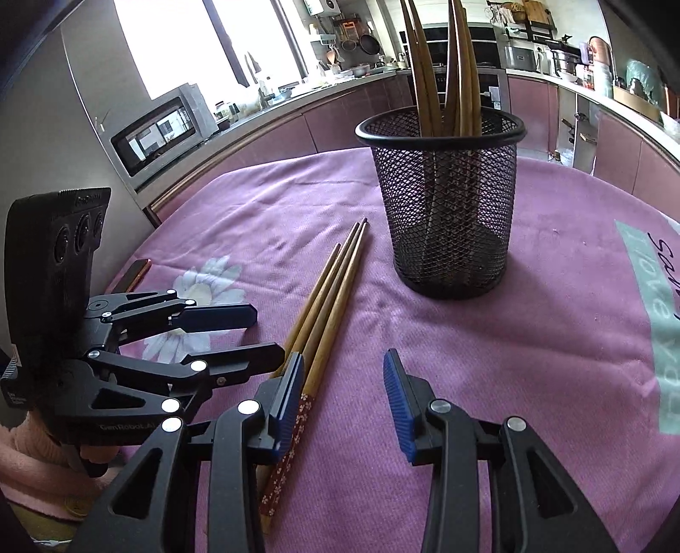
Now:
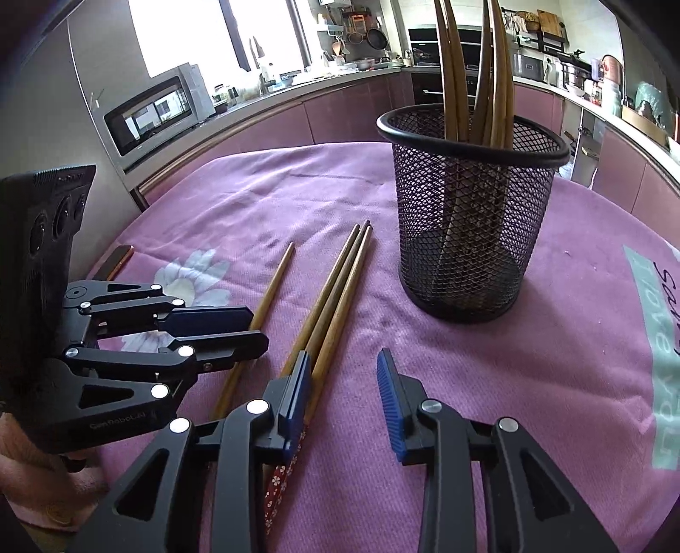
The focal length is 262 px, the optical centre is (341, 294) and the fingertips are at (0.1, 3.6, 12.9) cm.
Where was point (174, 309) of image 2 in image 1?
[185, 307]
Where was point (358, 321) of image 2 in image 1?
[357, 306]
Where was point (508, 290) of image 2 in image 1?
[492, 265]
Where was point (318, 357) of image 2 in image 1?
[321, 339]
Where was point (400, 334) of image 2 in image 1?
[395, 313]
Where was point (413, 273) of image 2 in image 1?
[403, 259]
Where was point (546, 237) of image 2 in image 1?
[533, 218]
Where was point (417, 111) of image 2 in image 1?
[394, 115]
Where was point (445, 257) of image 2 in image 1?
[430, 242]
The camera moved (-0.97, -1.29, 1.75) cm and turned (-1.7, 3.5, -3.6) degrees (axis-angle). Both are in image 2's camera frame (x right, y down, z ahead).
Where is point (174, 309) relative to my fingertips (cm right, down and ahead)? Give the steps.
Same point in image 1: (185, 307)
Lens distortion: too large to triangulate
Depth ≈ 13.0 cm
Right of the camera ≈ -9.7 cm
Down from the camera ≈ 0.9 cm
From the fingertips = (right, down, depth) − fingertips = (-9.7, 0.9, 13.0) − (0.1, 3.6, 12.9) = (-9.8, -2.7, 0.1) cm
Between the fingers? no
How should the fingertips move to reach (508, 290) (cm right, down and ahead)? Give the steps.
Same point in image 1: (492, 265)
Lens distortion: too large to triangulate
Depth ≈ 11.7 cm
Right of the camera ≈ 8.7 cm
Down from the camera ≈ -0.2 cm
From the fingertips = (right, down, depth) − fingertips = (8.7, -0.2, 11.7) − (0.1, 3.6, 12.9) = (8.6, -3.8, -1.2) cm
Between the fingers? no
